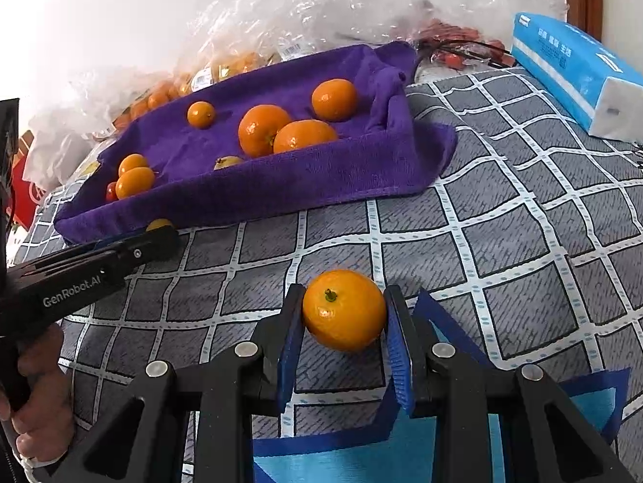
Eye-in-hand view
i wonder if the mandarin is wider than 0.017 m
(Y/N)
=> Y
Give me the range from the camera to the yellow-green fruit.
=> 0.178 m
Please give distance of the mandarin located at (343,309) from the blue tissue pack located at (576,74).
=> 0.240 m
